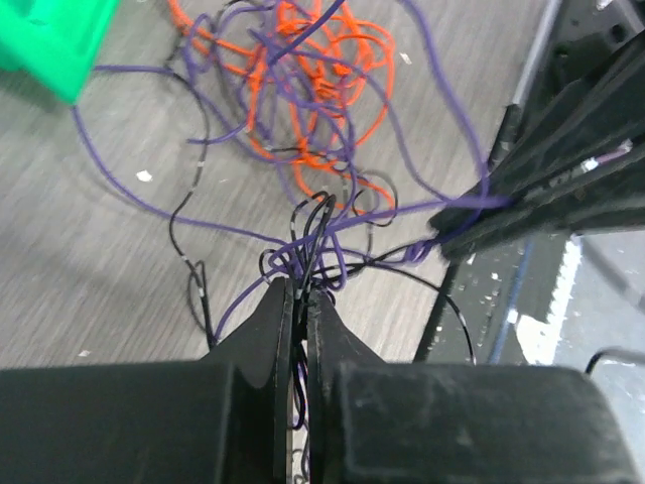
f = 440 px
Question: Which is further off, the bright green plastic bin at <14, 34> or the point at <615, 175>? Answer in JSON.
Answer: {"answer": "bright green plastic bin at <14, 34>"}

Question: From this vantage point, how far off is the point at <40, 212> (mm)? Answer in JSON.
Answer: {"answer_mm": 173}

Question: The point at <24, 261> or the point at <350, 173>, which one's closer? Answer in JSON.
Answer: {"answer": "point at <24, 261>"}

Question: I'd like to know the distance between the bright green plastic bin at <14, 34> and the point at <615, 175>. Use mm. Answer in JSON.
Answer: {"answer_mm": 167}

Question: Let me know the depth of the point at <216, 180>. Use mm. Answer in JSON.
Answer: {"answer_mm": 213}

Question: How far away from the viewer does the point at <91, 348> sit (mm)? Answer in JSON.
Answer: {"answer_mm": 180}

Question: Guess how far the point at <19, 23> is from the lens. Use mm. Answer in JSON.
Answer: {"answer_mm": 127}

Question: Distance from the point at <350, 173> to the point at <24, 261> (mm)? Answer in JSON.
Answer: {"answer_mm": 167}

